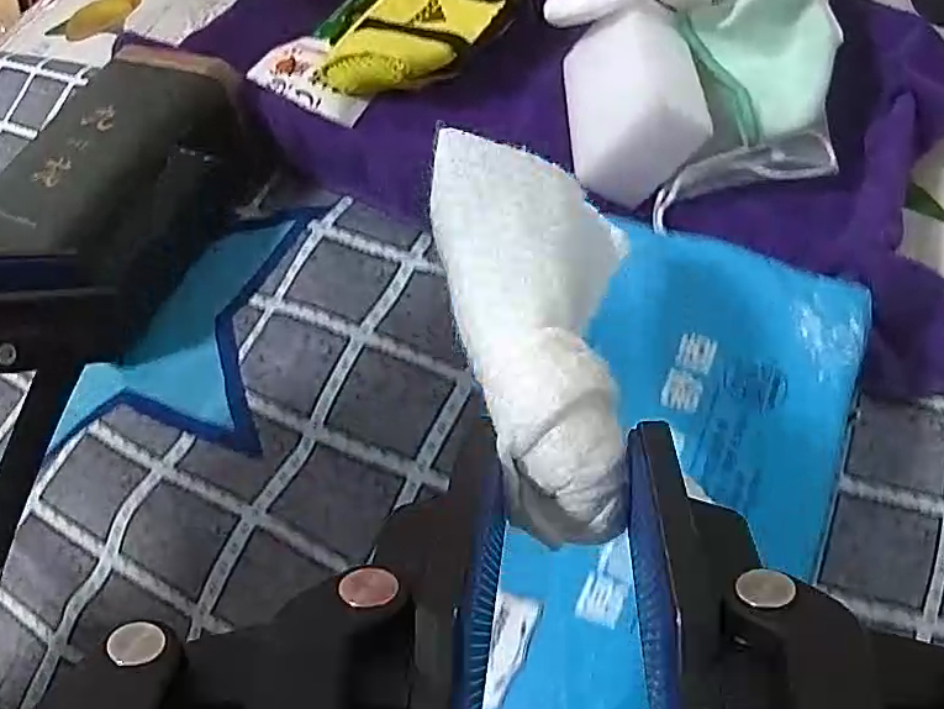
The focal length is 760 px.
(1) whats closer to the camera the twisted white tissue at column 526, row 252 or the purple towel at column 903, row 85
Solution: the twisted white tissue
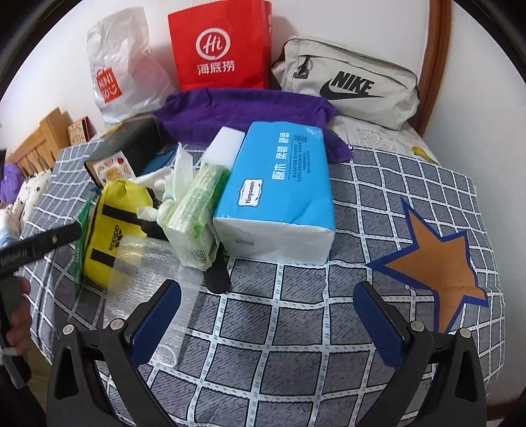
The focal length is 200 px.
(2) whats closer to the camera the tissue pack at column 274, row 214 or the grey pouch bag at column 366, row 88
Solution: the tissue pack
